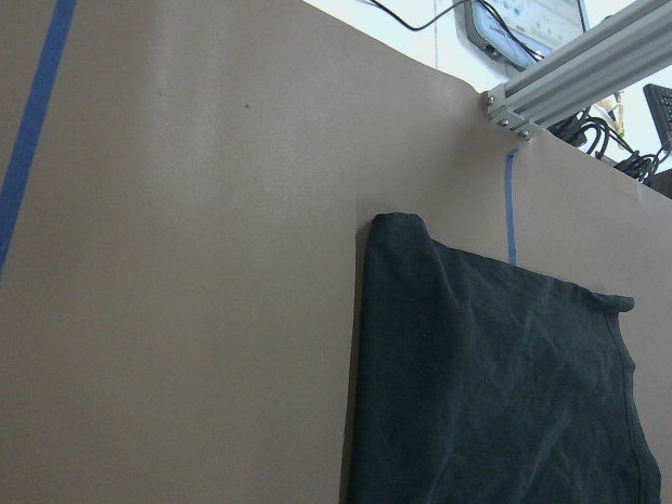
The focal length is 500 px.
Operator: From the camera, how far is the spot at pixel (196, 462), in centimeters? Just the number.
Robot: 27.8
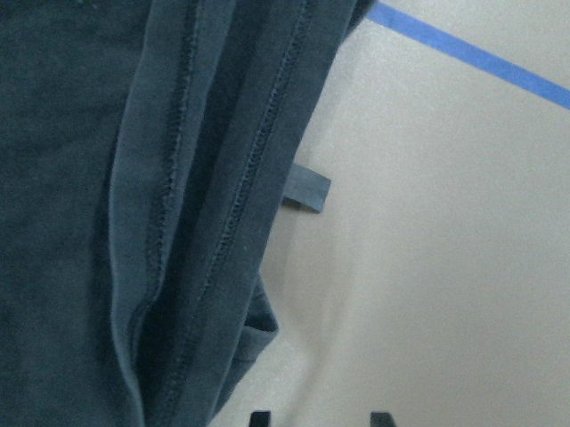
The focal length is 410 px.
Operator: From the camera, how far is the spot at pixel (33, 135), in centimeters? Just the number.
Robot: 15.9
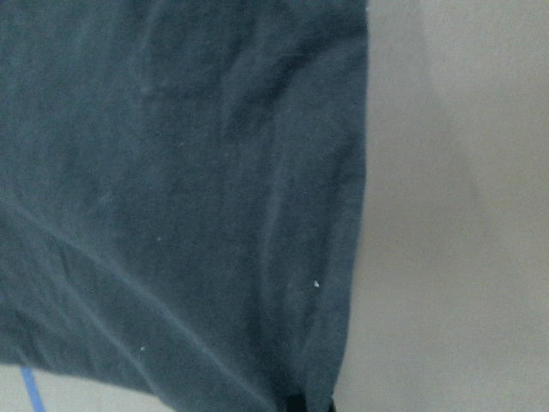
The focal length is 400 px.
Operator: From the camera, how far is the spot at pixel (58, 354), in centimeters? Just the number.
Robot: 25.1
